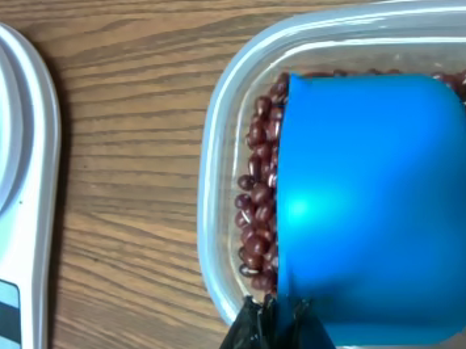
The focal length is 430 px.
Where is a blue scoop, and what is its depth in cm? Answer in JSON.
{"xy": [380, 230], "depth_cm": 9.8}
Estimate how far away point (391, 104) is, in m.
0.112
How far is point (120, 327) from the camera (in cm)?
25.4
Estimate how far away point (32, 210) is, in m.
0.253
